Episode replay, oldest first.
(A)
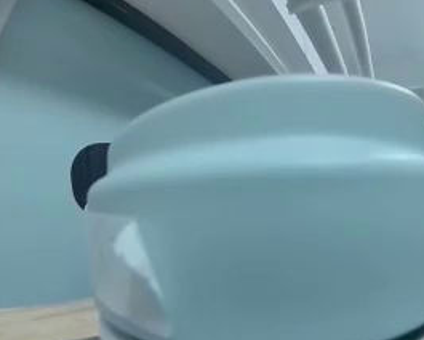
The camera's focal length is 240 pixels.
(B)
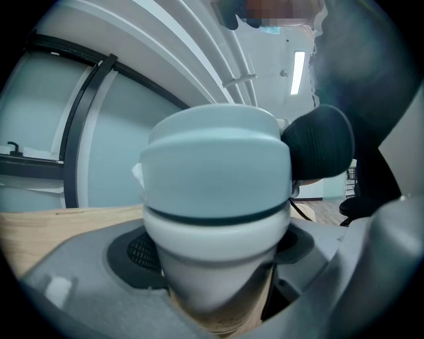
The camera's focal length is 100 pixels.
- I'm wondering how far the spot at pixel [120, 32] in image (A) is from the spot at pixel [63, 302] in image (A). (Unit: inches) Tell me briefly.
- Roughly 41.7 inches.
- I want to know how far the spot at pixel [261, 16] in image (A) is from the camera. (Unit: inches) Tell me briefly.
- About 48.8 inches.
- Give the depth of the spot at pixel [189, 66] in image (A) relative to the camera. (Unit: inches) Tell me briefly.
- Estimated at 52.8 inches.
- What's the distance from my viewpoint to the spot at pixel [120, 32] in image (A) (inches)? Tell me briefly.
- Somewhere near 40.5 inches.
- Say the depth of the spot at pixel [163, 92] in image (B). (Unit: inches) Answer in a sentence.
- The depth is 33.2 inches.
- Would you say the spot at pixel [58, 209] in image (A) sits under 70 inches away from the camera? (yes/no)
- Yes
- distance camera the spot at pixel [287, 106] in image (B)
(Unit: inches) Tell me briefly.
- Somewhere near 102.2 inches.
